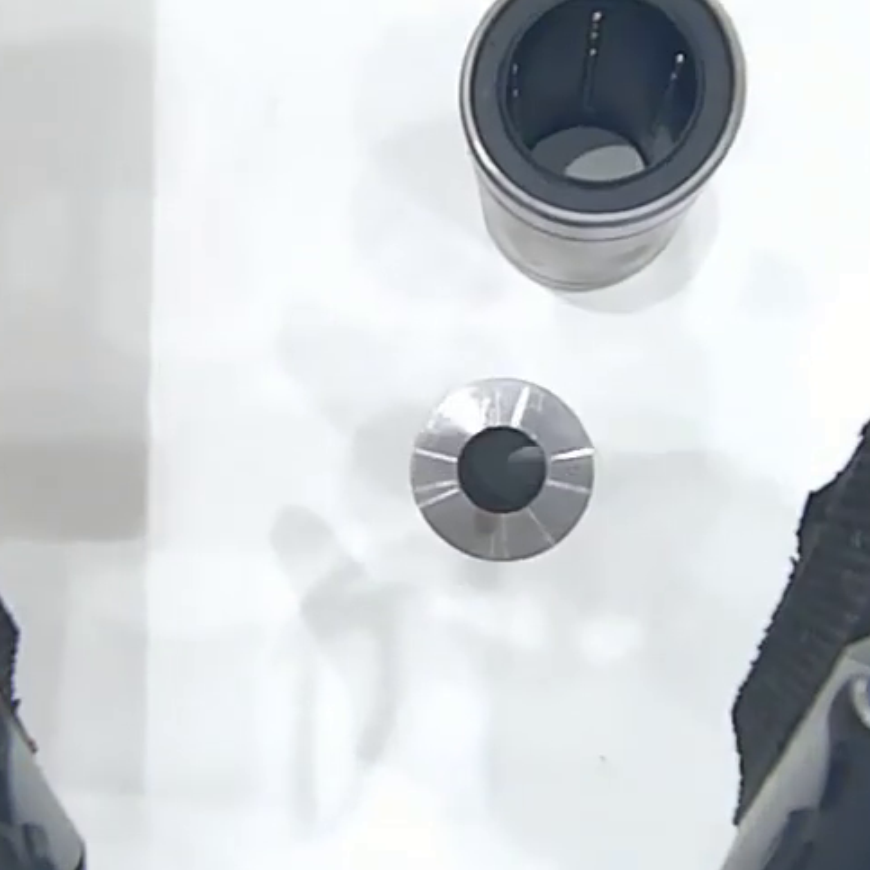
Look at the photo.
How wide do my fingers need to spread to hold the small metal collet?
3.7 cm

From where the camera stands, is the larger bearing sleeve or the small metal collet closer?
The small metal collet

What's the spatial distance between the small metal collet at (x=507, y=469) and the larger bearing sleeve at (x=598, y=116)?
9.8 cm

